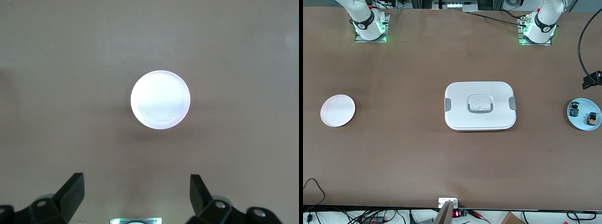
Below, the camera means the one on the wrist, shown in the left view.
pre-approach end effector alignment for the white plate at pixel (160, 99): 0.05 m right, then 0.05 m up
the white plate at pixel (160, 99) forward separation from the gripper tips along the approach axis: 0.42 m
